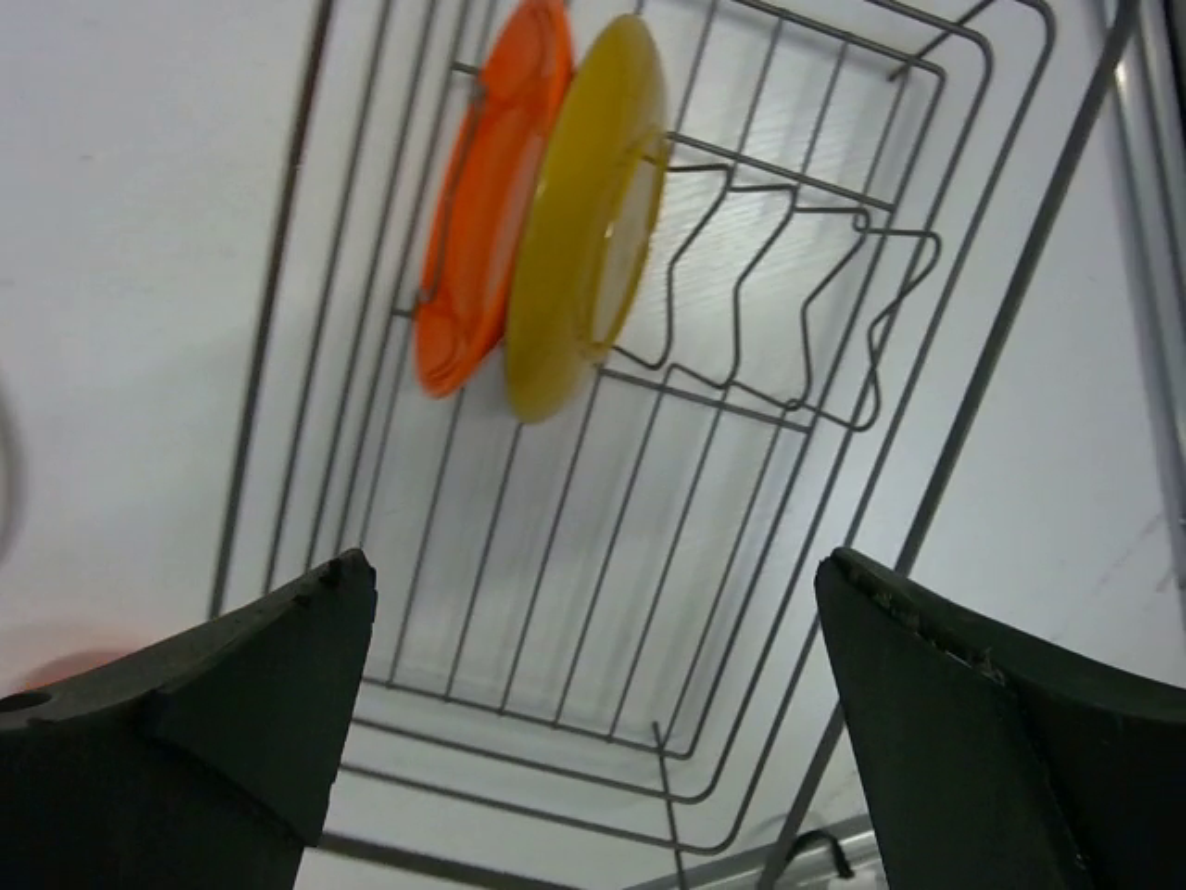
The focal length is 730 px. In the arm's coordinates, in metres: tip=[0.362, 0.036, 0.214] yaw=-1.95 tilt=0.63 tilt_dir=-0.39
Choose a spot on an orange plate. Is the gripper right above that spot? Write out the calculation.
Orange plate: at (525, 78)
Where the gripper would land: (593, 404)
Error right in the image: about -0.024 m
Error up in the image: about 0.130 m
Image right, in the arm's axes = (cos(yaw), sin(yaw)) = (cos(-1.95), sin(-1.95)) = (-0.370, -0.929)
Image up, in the arm's axes = (-sin(yaw), cos(yaw)) = (0.929, -0.370)
Move = error right * image right + error up * image up = -0.024 * (-0.370, -0.929) + 0.130 * (0.929, -0.370) = (0.130, -0.026) m
Goal = tip + move = (0.362, 0.036) + (0.130, -0.026) = (0.492, 0.010) m
Distance to move = sqrt(0.130^2 + (-0.026)^2) = 0.133 m
Lined up (within 0.02 m)? 0.133 >= 0.02, so no
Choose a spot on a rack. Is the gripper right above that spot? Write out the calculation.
Rack: at (590, 638)
Where the gripper would land: (593, 404)
Error right in the image: about -0.003 m
Error up in the image: about -0.128 m
Image right, in the arm's axes = (cos(yaw), sin(yaw)) = (cos(-1.95), sin(-1.95)) = (-0.370, -0.929)
Image up, in the arm's axes = (-sin(yaw), cos(yaw)) = (0.929, -0.370)
Move = error right * image right + error up * image up = -0.003 * (-0.370, -0.929) + (-0.128) * (0.929, -0.370) = (-0.118, 0.050) m
Goal = tip + move = (0.362, 0.036) + (-0.118, 0.050) = (0.244, 0.086) m
Distance to move = sqrt((-0.118)^2 + 0.050^2) = 0.128 m
Lined up (within 0.02 m)? 0.128 >= 0.02, so no
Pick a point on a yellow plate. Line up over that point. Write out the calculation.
Yellow plate: at (599, 190)
Where the gripper would land: (593, 404)
Error right in the image: about 0.002 m
Error up in the image: about 0.086 m
Image right, in the arm's axes = (cos(yaw), sin(yaw)) = (cos(-1.95), sin(-1.95)) = (-0.370, -0.929)
Image up, in the arm's axes = (-sin(yaw), cos(yaw)) = (0.929, -0.370)
Move = error right * image right + error up * image up = 0.002 * (-0.370, -0.929) + 0.086 * (0.929, -0.370) = (0.079, -0.034) m
Goal = tip + move = (0.362, 0.036) + (0.079, -0.034) = (0.441, 0.002) m
Distance to move = sqrt(0.079^2 + (-0.034)^2) = 0.086 m
Already lined up (within 0.02 m)? 0.086 >= 0.02, so no
